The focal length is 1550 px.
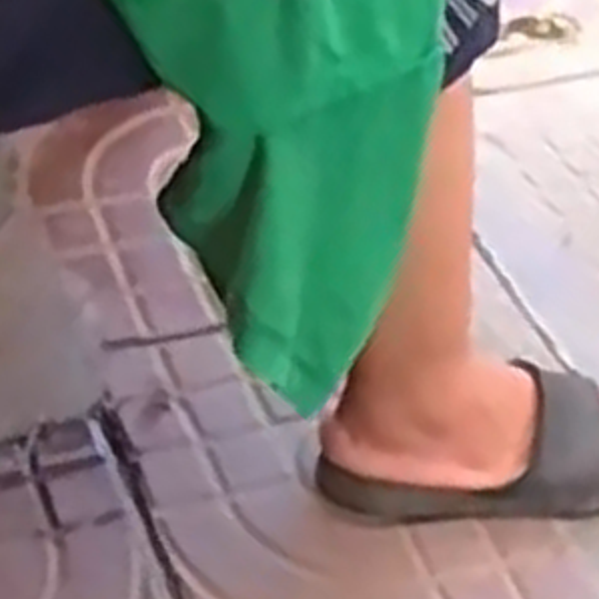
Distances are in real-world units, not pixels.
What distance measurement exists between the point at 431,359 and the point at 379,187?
0.19 metres

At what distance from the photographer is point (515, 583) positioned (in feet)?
3.15

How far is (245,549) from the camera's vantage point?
964 mm

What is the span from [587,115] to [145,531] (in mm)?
592

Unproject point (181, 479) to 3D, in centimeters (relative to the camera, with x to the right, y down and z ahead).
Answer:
(-7.6, 11.6, 99.7)

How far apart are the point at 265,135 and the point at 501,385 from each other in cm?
29.3

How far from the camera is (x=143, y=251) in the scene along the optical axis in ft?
3.80

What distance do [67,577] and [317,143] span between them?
33.6cm

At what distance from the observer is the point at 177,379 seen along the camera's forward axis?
3.491 ft

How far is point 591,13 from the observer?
4.792 ft

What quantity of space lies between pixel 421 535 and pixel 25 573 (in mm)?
248

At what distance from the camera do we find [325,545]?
3.196 ft

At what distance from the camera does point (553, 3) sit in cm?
145.9

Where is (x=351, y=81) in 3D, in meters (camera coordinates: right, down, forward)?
(0.025, -0.105, 0.746)

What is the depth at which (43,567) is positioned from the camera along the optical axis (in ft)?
3.06

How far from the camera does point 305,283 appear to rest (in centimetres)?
78.5

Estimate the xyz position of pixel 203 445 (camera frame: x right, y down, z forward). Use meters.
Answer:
(-0.063, 0.096, 1.019)

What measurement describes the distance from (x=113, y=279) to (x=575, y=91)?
475 millimetres
